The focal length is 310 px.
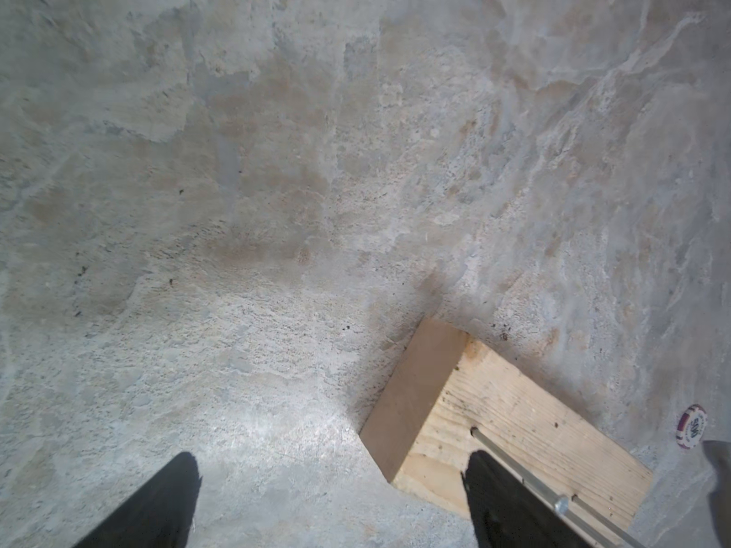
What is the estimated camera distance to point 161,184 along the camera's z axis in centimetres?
12.4

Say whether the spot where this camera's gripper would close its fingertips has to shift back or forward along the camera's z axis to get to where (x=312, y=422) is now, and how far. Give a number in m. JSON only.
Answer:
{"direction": "forward", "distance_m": 0.071}

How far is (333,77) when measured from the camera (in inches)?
5.91

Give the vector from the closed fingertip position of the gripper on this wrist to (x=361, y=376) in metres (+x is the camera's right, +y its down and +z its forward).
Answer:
(0.007, 0.001, 0.080)

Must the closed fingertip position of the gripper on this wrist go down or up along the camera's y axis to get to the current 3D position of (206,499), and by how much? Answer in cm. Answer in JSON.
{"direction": "down", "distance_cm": 5.3}

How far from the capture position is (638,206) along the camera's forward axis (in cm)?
25.1

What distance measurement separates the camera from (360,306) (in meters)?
0.168

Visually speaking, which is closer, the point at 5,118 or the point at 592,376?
the point at 5,118

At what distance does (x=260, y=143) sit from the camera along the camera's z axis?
0.457ft

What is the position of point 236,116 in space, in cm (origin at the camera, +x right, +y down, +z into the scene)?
(-5.8, -6.6, 13.4)

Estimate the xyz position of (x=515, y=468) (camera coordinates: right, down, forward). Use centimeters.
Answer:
(8.0, 9.8, 17.0)

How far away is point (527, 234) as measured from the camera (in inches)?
8.31

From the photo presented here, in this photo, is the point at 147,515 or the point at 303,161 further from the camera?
the point at 303,161

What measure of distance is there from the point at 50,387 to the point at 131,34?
0.139 metres

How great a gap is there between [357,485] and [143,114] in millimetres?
208

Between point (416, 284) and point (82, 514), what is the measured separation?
193 mm

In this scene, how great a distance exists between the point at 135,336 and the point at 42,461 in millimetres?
62

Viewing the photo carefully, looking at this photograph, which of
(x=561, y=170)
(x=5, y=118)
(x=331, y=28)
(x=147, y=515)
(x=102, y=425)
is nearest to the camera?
(x=147, y=515)

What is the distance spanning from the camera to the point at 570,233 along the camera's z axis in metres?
0.227

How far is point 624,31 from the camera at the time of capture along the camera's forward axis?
0.736ft

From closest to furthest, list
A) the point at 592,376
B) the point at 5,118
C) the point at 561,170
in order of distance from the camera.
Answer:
the point at 5,118 → the point at 561,170 → the point at 592,376

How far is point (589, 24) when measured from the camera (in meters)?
0.212

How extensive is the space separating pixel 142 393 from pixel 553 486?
23.1cm

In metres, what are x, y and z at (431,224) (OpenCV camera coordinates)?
(0.036, -0.026, 0.181)

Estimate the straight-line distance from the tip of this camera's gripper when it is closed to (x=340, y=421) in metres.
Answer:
0.082

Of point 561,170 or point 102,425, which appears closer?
point 102,425

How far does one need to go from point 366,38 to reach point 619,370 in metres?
0.294
